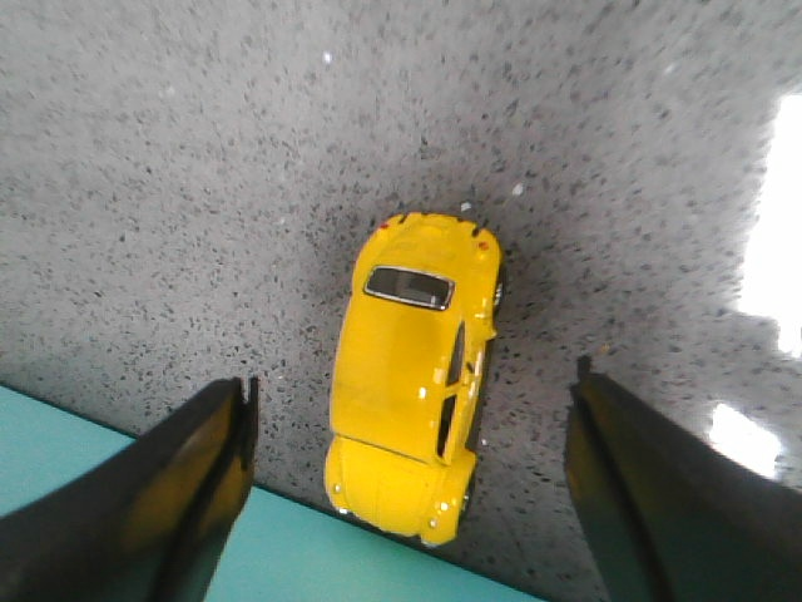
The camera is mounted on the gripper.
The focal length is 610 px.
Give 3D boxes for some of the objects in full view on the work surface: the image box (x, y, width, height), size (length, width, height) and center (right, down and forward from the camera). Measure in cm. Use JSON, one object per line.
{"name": "yellow toy car", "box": [325, 213, 180, 333], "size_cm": [9.1, 4.3, 4.5], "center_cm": [0.6, 2.0, 19.0]}

